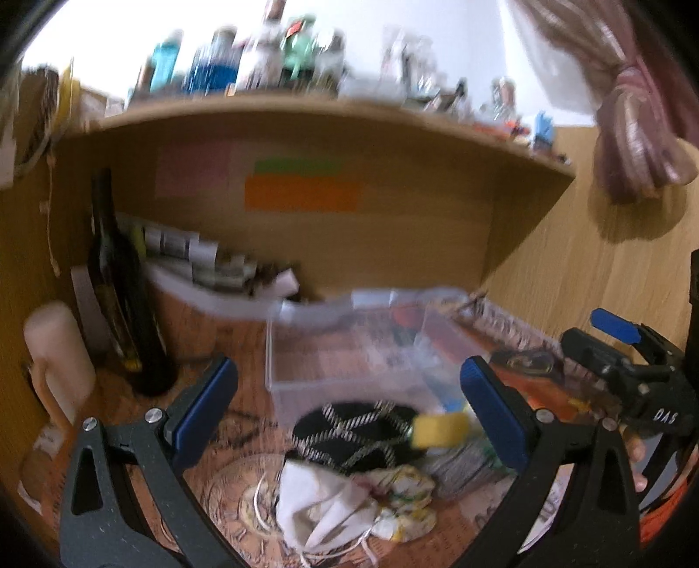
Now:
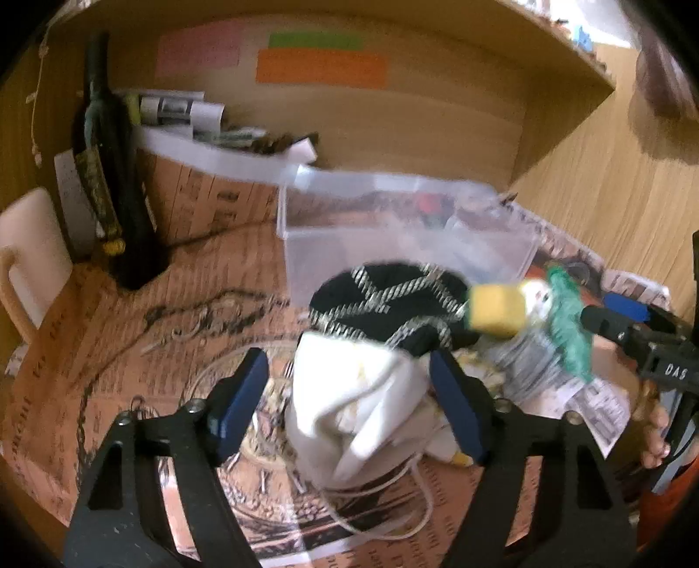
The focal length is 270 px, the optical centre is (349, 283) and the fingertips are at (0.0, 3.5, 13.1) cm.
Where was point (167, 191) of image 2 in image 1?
[173, 319]
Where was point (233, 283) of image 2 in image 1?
[233, 405]
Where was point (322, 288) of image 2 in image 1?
[301, 420]
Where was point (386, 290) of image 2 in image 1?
[350, 420]
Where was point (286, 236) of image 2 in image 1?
[272, 388]
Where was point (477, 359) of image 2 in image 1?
[413, 472]
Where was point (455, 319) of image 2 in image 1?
[405, 439]
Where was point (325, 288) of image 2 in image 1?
[302, 421]
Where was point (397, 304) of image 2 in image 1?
[357, 431]
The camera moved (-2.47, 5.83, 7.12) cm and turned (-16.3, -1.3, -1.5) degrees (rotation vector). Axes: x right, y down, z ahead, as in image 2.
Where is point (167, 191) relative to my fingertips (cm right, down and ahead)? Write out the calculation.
In image 1: (173, 319)
Lens distortion: too large to triangulate
Depth by eye ≈ 23.5 cm
Right of the camera ≈ -20.1 cm
Down from the camera ≈ -10.1 cm
Offset = (right, down, depth) - fingertips = (-20.1, -10.1, 23.5) - (0.0, 3.5, 13.1) = (-20.1, -13.6, 10.4) cm
Between the fingers? no
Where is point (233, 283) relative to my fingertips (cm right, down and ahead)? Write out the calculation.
In image 1: (233, 405)
Lens distortion: too large to triangulate
Depth by eye ≈ 23.9 cm
Right of the camera ≈ -11.1 cm
Down from the camera ≈ 0.0 cm
Offset = (right, down, depth) - fingertips = (-11.1, 0.0, 23.9) - (0.0, 3.5, 13.1) = (-11.1, -3.5, 10.8) cm
Between the fingers? no
